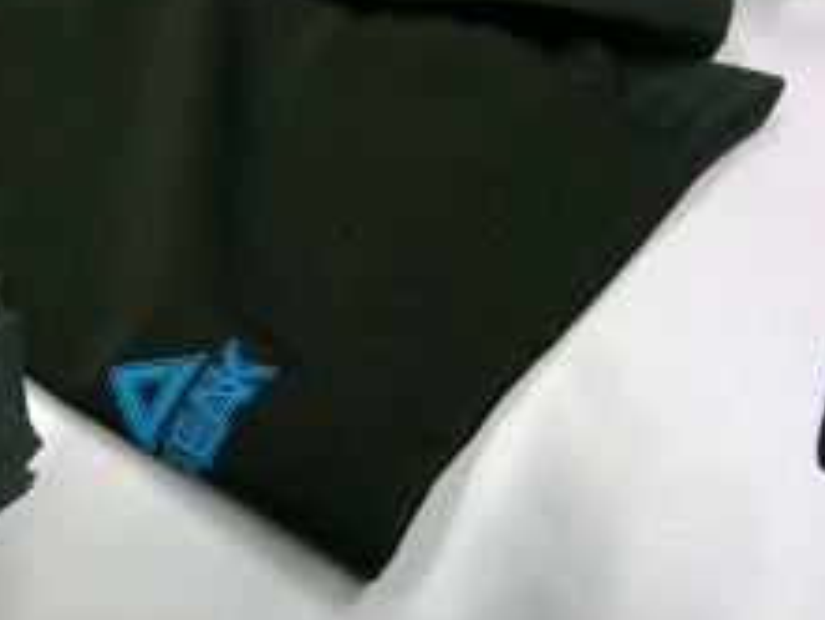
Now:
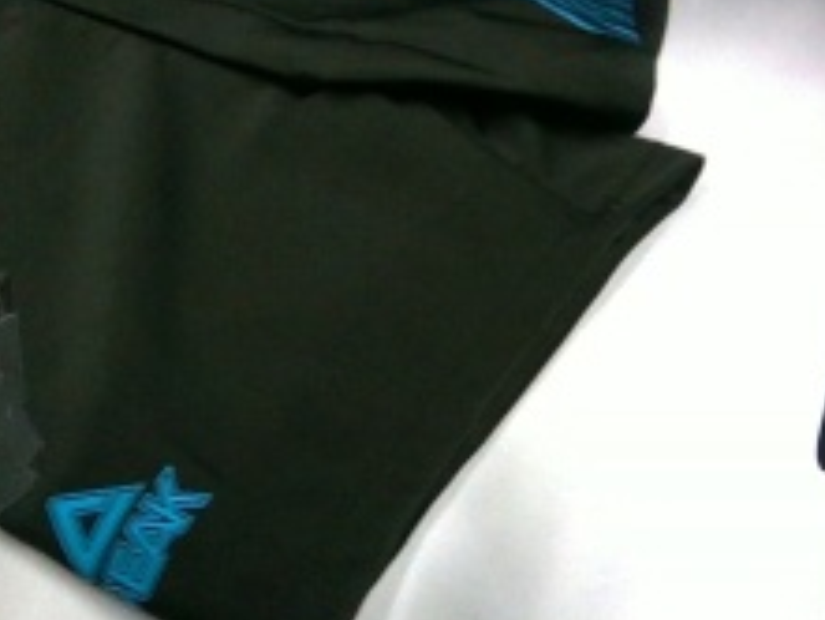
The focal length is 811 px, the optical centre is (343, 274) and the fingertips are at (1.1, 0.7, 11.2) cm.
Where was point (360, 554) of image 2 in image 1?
[431, 436]
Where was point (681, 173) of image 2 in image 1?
[759, 95]
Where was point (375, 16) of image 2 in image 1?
out of view
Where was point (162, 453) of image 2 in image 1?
[226, 328]
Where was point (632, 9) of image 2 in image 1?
out of view
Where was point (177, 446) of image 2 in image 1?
[241, 322]
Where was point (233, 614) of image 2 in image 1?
[299, 484]
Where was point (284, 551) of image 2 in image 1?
[352, 426]
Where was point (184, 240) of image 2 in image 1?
[248, 140]
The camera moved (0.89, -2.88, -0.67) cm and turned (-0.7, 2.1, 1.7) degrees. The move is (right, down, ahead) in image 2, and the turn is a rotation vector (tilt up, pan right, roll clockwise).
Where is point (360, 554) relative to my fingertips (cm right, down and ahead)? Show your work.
In image 1: (431, 436)
Lens distortion: small
With the camera's turn undone = (431, 436) rotated by (0.7, -2.1, -1.7) degrees = (405, 423)
Disparity in y = 423 − 554 = -131 px
Pixels from centre = 423 − 274 = 149 px
Depth = (focal length × move down − pixels from centre × move ahead) / disparity = (811 × (-2.88) − 149 × (-0.67)) / (-131) = (-2335.68 − (-99.83)) / (-131) = -2235.85 / (-131) = 17.1 cm
Right of the camera = (x − centre x) × depth / focal length = (360 − 343) × 17.1 / 811 = 0.4 cm
Down from the camera = (y − centre y) × depth / focal length = (554 − 274) × 17.1 / 811 = 5.9 cm
Offset = (right, down, depth) − fingertips = (0.4, 5.9, 17.1) − (1.1, 0.7, 11.2) = (-0.7, 5.2, 5.9) cm
Is that point where the fingertips would close? no
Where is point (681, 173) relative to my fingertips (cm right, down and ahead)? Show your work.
In image 1: (759, 95)
Lens distortion: small
With the camera's turn undone = (759, 95) rotated by (0.7, -2.1, -1.7) degrees = (718, 76)
Disparity in y = 76 − 173 = -97 px
Pixels from centre = 76 − 274 = -198 px
Depth = (focal length × move down − pixels from centre × move ahead) / disparity = (811 × (-2.88) − (-198) × (-0.67)) / (-97) = (-2335.68 − 132.66) / (-97) = -2468.34 / (-97) = 25.4 cm
Right of the camera = (x − centre x) × depth / focal length = (681 − 343) × 25.4 / 811 = 10.6 cm
Down from the camera = (y − centre y) × depth / focal length = (173 − 274) × 25.4 / 811 = -3.2 cm
Offset = (right, down, depth) − fingertips = (10.6, -3.2, 25.4) − (1.1, 0.7, 11.2) = (9.5, -3.9, 14.2) cm
Is that point where the fingertips would close? no
